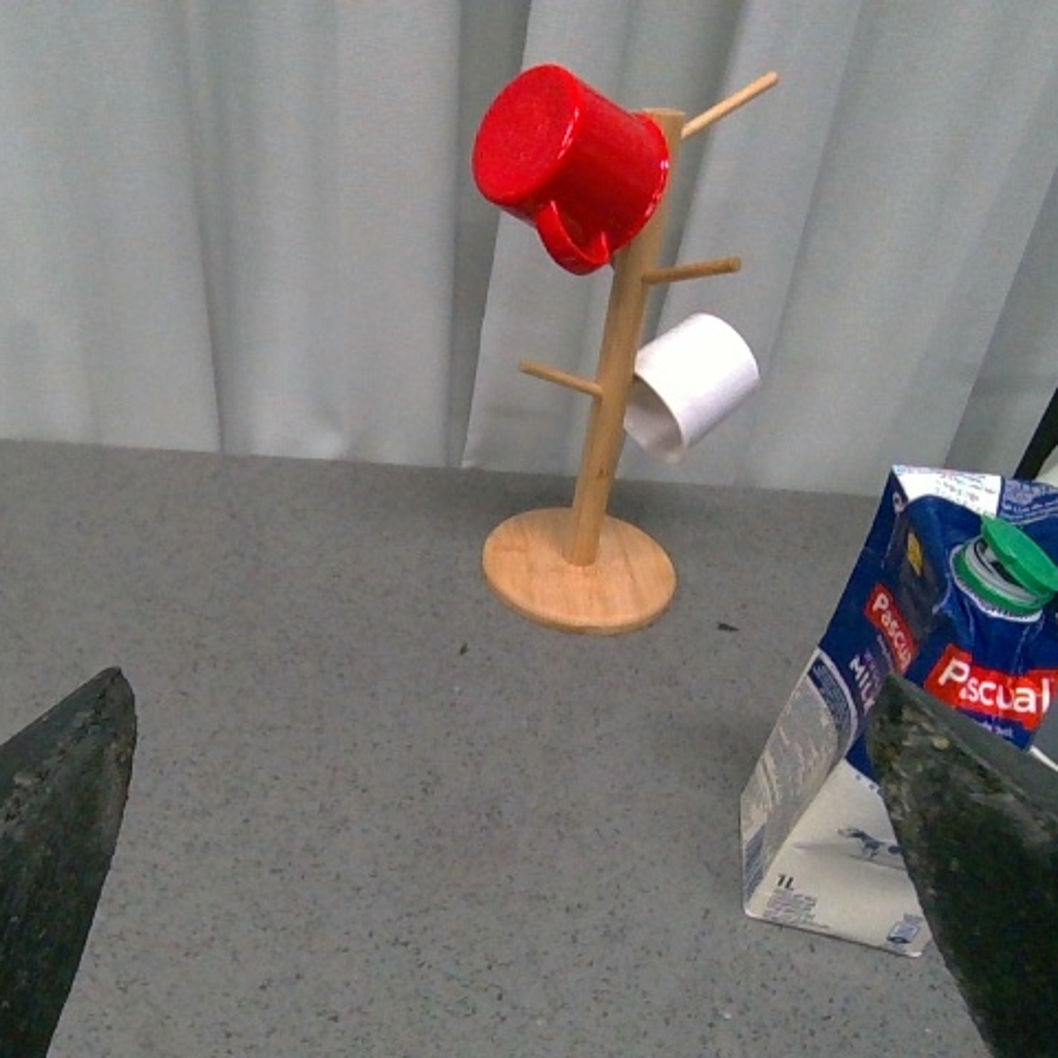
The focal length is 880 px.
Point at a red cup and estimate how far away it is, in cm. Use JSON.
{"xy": [574, 164], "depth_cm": 39.3}
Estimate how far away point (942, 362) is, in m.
0.657
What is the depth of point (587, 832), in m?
0.424
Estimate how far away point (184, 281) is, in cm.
63.9
